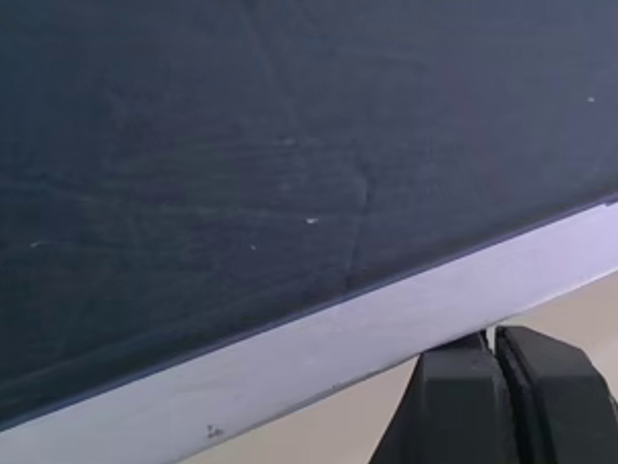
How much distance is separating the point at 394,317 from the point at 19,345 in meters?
0.038

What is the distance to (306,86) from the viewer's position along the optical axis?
8.8cm

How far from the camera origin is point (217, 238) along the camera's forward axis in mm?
84

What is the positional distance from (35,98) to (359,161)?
0.033 metres

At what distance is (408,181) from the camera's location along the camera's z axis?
0.090 metres

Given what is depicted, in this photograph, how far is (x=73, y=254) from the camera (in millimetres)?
80

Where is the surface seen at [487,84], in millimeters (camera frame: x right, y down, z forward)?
(21, -17, 94)

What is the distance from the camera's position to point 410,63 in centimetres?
9.1

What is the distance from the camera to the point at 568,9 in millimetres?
99

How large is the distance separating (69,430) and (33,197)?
22 mm

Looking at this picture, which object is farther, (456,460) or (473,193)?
(473,193)

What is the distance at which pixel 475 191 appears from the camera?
0.093 m

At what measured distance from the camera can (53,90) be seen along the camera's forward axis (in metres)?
0.081

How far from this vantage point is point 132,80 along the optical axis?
83 millimetres

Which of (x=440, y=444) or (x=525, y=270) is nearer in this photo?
(x=440, y=444)

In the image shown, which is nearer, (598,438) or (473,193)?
(598,438)

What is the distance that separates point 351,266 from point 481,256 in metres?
0.017

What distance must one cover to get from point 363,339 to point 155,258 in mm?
23

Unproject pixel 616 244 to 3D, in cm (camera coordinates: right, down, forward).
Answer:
(4.1, 0.1, 10.2)

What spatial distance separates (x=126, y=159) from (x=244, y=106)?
13 mm

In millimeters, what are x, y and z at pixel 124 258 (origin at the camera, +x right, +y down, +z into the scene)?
(-18, 3, 81)
